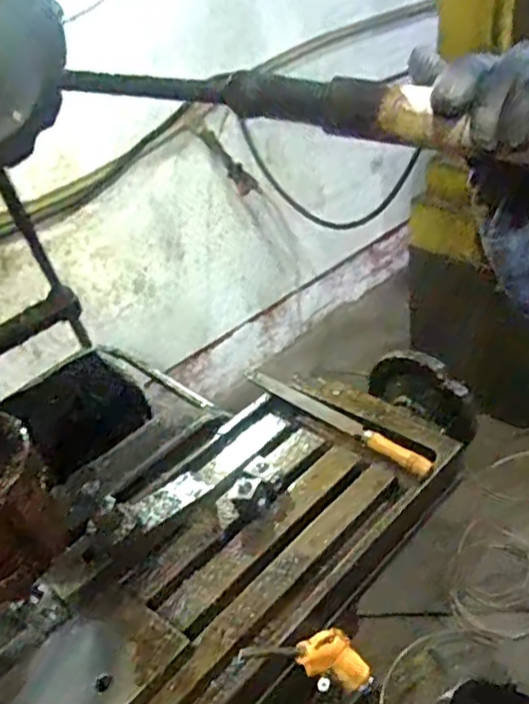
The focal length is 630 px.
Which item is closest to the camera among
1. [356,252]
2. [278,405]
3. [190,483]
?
[190,483]

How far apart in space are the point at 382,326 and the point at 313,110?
2.093 metres

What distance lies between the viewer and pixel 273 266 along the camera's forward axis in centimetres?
224.9

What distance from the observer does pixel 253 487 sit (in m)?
0.592

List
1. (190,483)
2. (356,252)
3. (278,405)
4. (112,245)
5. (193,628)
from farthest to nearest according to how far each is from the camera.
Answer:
(356,252) > (112,245) > (278,405) > (190,483) > (193,628)

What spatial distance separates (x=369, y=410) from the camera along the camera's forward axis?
693mm

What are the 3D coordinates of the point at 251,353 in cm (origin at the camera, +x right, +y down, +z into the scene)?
(-4.2, 1.9, 231.5)

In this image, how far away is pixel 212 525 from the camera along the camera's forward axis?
59.4 centimetres

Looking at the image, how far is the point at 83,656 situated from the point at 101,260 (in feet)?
4.741

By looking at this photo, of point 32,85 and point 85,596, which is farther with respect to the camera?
point 85,596

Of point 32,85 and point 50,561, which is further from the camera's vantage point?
point 50,561

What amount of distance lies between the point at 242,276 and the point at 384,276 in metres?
0.724

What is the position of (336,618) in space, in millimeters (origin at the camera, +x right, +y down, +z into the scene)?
(65, 246, 543)

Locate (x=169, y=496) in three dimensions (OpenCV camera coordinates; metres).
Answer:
(-0.088, 0.136, 0.584)

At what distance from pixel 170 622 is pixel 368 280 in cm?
222.2

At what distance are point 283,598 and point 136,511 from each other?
0.151m

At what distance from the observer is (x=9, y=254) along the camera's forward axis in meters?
1.617

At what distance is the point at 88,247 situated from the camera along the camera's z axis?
178.8 cm

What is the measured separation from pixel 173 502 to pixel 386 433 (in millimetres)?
232

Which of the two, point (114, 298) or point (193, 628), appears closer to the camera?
point (193, 628)

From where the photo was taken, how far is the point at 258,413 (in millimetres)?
758

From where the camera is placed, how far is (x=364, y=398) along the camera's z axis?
0.707 m

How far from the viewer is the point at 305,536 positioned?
565mm
